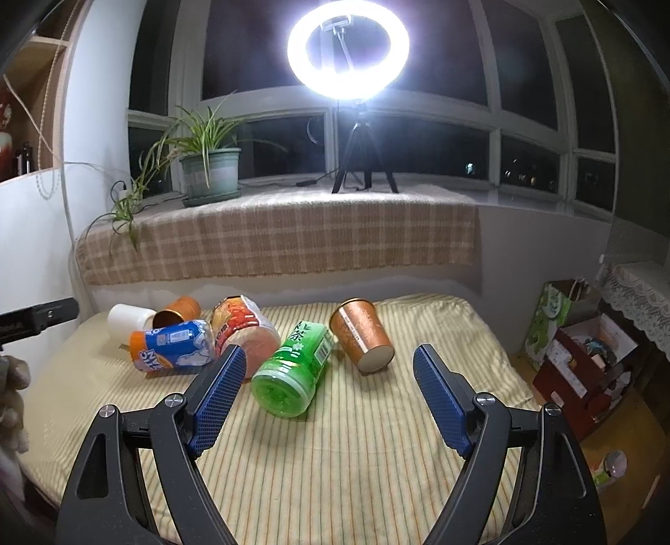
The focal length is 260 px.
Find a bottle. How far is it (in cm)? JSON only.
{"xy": [284, 383], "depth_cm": 22.9}
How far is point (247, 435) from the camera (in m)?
0.23
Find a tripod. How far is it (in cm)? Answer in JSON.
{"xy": [361, 133], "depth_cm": 44.7}
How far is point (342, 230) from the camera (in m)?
0.44
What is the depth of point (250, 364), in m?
0.29
